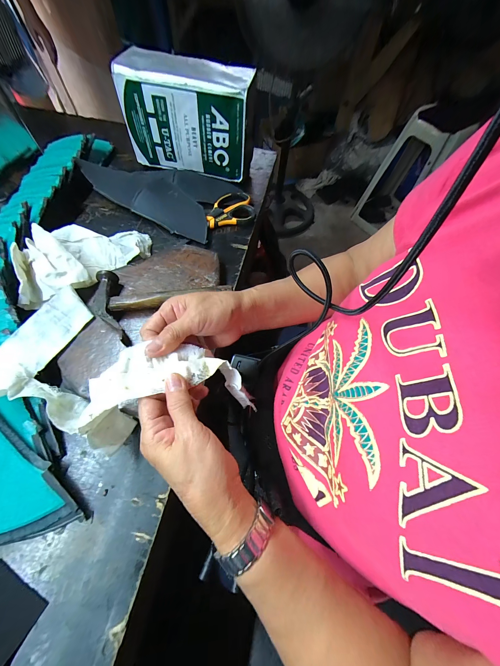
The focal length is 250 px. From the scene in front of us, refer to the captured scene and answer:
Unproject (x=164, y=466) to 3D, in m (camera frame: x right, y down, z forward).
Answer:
(-0.068, 0.106, 0.199)

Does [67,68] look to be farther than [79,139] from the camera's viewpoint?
Yes

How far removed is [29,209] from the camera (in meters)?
0.406

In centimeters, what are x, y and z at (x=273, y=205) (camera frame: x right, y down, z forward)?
(14.3, -77.6, 152.1)

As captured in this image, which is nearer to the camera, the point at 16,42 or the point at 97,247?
the point at 97,247

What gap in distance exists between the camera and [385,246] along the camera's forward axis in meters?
0.282

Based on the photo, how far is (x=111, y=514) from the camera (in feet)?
0.852

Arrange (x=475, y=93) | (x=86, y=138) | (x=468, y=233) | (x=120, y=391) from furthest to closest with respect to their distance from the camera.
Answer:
(x=475, y=93)
(x=86, y=138)
(x=120, y=391)
(x=468, y=233)

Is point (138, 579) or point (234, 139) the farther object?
point (234, 139)

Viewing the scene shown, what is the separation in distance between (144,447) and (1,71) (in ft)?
6.187

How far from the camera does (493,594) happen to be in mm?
108

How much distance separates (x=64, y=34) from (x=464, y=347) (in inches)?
84.36

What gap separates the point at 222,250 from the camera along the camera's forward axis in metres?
0.443

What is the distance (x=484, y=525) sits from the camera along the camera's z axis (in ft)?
0.373

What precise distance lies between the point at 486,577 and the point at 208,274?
1.265 ft

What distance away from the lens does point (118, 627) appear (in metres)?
0.219

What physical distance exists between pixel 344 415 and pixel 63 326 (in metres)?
0.352

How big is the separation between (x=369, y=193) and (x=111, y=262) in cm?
155.2

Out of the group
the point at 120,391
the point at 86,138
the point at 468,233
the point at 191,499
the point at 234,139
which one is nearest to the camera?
the point at 468,233

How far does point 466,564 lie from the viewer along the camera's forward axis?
0.384 feet

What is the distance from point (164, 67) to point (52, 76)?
6.115ft

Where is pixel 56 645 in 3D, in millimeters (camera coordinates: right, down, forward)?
(-166, 269, 215)

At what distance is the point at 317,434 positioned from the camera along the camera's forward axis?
0.231 metres
